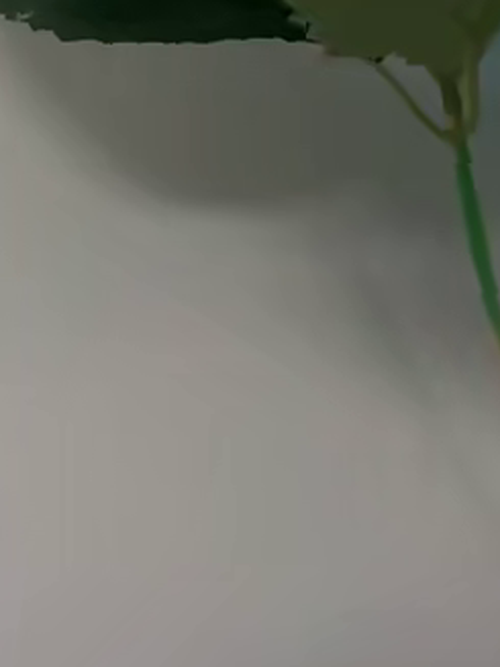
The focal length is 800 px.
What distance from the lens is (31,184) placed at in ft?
0.68

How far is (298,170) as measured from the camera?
20.7 cm

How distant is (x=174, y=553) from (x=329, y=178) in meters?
0.11

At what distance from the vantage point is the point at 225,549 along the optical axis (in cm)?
21.1

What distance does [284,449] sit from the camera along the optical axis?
8.27 inches

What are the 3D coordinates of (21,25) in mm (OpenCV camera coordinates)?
(-60, -81, 206)

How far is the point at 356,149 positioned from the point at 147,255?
6.1 centimetres

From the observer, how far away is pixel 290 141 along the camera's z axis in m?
0.21

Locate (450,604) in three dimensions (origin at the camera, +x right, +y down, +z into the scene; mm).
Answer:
(52, 71, 211)

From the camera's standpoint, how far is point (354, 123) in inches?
8.13

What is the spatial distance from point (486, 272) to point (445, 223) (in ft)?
0.06

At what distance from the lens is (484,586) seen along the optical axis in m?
0.21

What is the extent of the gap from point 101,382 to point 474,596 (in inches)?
4.43

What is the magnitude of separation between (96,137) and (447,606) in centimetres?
15.3

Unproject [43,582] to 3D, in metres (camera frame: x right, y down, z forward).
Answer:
(-0.053, 0.065, 0.212)

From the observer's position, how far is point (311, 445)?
0.689 feet

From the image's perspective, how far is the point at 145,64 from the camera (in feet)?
0.68

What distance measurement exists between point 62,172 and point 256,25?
0.204 ft
